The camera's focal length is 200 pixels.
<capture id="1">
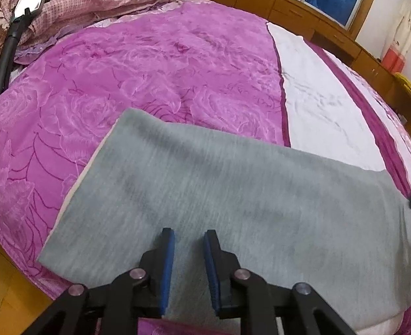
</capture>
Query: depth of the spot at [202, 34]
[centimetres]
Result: about 41.0 centimeters
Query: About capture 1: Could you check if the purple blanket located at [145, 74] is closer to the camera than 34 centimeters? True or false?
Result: true
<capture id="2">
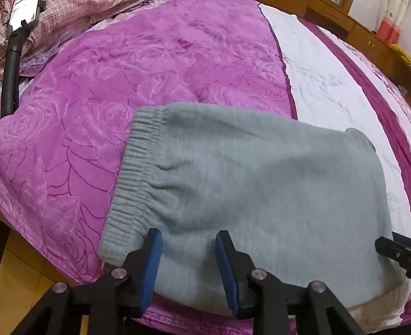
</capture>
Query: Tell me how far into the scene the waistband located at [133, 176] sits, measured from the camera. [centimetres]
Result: about 12.5 centimeters
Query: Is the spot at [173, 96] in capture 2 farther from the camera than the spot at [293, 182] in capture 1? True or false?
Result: true
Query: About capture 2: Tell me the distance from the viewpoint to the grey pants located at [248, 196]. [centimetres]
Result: about 13.7 centimeters
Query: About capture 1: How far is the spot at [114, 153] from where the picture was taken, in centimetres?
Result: about 13.2 centimeters
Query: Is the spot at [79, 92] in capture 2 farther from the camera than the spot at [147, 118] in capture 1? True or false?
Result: true
